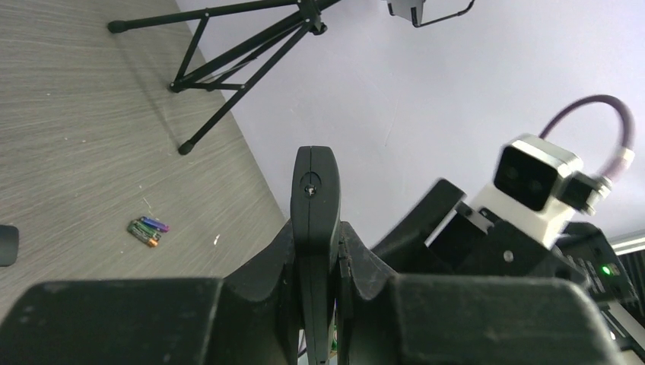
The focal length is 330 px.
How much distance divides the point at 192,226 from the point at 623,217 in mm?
953

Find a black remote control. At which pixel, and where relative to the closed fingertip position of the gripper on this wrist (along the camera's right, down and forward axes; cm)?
(313, 182), offset (0.1, -1.8, -5.4)

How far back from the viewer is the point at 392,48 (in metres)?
0.734

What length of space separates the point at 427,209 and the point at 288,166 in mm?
629

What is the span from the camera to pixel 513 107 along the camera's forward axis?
732mm

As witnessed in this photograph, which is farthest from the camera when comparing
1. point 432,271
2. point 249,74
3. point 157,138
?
point 249,74

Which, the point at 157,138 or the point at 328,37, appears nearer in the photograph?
the point at 157,138

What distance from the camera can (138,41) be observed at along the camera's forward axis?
0.581 meters

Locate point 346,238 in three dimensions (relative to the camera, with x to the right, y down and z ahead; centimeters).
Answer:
(0.8, 1.9, 11.3)

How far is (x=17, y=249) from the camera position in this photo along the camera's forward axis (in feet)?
1.026

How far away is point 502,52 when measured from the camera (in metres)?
0.702

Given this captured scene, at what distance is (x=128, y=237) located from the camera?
426 mm

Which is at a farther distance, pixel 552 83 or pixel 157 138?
pixel 552 83

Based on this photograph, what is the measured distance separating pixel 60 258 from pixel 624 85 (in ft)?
3.332

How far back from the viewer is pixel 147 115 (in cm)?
53.6

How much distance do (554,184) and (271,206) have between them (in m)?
0.673

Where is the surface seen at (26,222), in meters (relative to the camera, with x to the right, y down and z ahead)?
(-0.298, 0.039, 0.326)

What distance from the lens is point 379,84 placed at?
762 mm
